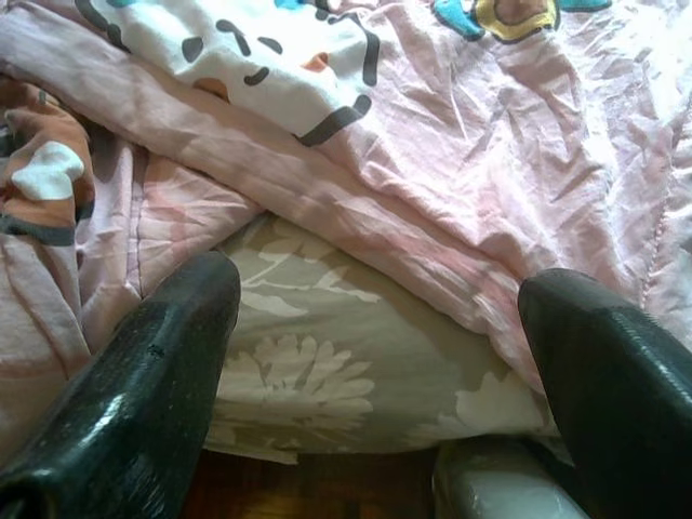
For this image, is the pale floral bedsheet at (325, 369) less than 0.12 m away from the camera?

No

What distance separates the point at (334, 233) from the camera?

0.268 m

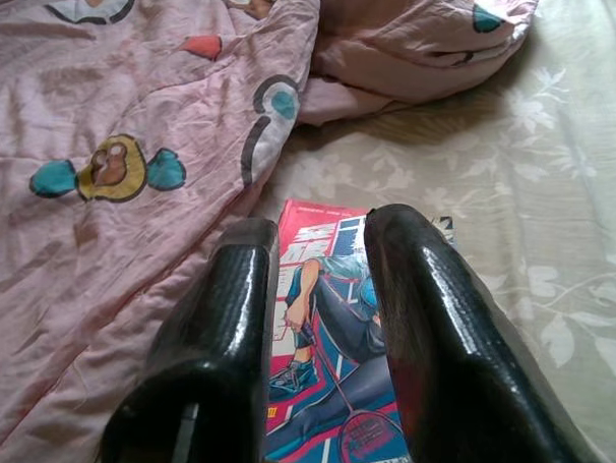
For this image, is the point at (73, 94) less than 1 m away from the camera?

Yes

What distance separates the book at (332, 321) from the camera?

0.281 m

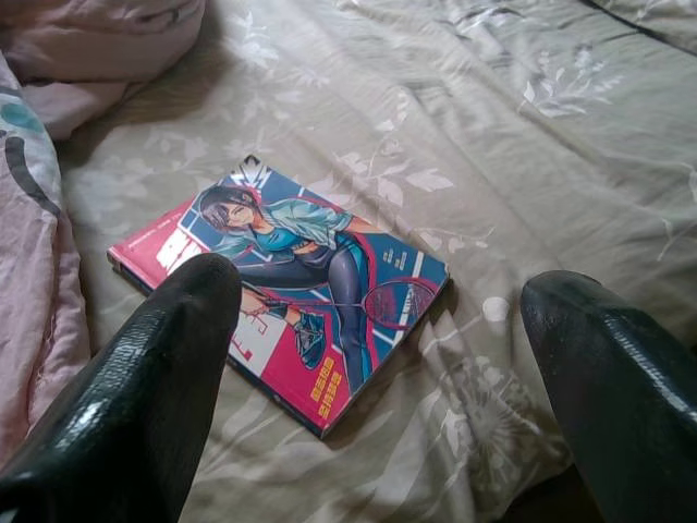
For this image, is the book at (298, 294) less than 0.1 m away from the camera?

No

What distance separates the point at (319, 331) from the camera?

0.281 m

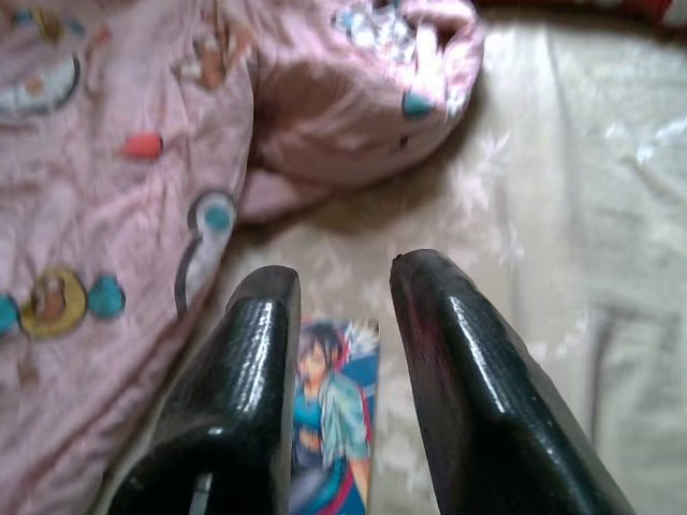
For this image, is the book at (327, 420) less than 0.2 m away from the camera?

No

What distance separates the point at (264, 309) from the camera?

0.071 m

